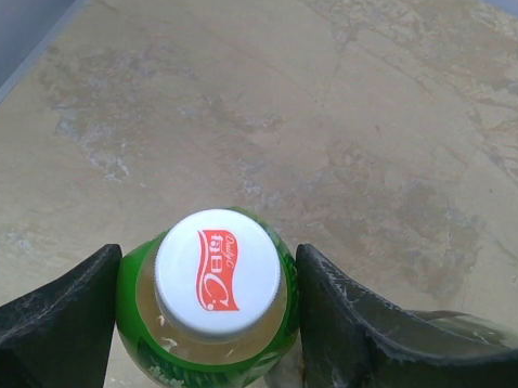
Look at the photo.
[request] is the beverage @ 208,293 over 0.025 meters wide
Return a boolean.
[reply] True
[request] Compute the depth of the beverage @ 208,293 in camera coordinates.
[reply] Around 0.106 meters.
